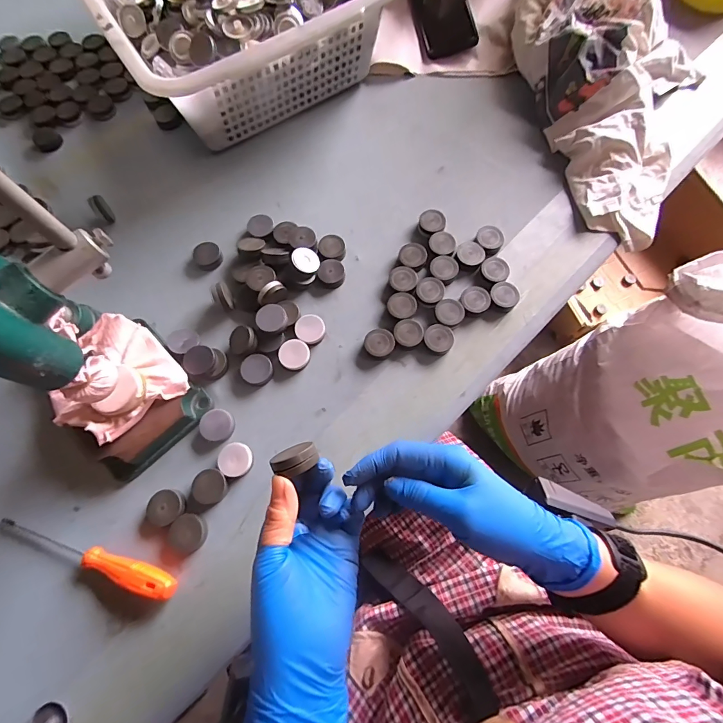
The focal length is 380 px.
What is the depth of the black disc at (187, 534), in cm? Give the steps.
Edges: (202, 517), (174, 548)
True size: about 3.9 cm
Apparent size = sqrt((202 - 174)^2 + (548 - 517)^2) = 42 px
Depth = focal length * true size / apparent size = 380 * 3.9 / 42 = 35.3 cm
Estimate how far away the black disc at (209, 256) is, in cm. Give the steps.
Edges: (192, 257), (222, 257)
True size: about 3.8 cm
Apparent size = 222 - 192 = 30 px
Depth = focal length * true size / apparent size = 380 * 3.8 / 30 = 48.1 cm
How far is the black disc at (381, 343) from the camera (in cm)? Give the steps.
Edges: (363, 343), (395, 343)
True size: about 3.6 cm
Apparent size = 395 - 363 = 32 px
Depth = focal length * true size / apparent size = 380 * 3.6 / 32 = 42.8 cm
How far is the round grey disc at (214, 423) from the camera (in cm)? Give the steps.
Edges: (198, 425), (235, 425)
True size: about 3.8 cm
Apparent size = 235 - 198 = 37 px
Depth = focal length * true size / apparent size = 380 * 3.8 / 37 = 39.0 cm
